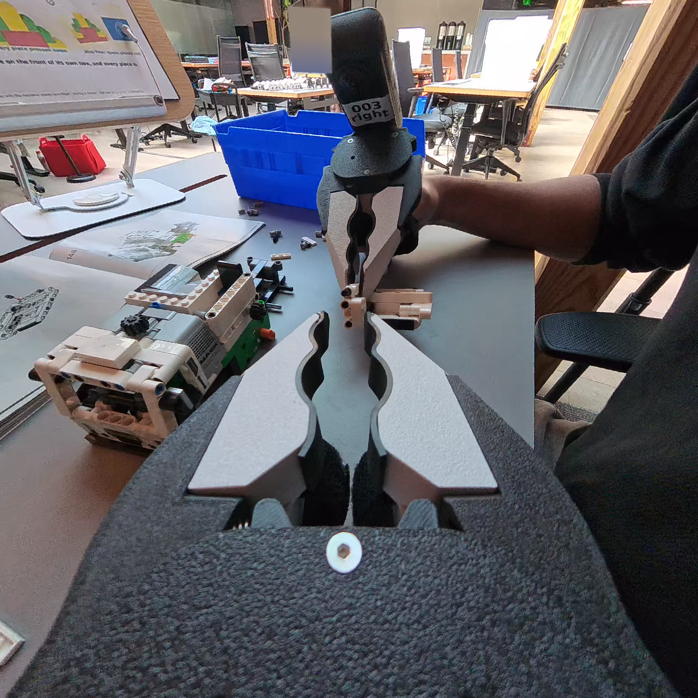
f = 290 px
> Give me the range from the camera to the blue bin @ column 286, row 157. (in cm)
I'd estimate 42.9 centimeters.
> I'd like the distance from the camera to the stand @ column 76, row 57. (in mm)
354 millimeters.
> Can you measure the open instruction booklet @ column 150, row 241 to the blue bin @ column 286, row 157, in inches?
Approximately 8.8 inches.
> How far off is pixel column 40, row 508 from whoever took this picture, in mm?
Roughly 162 millimeters.
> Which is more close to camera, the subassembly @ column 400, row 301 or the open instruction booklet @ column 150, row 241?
The subassembly sits closer.
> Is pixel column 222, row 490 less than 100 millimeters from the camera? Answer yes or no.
Yes.
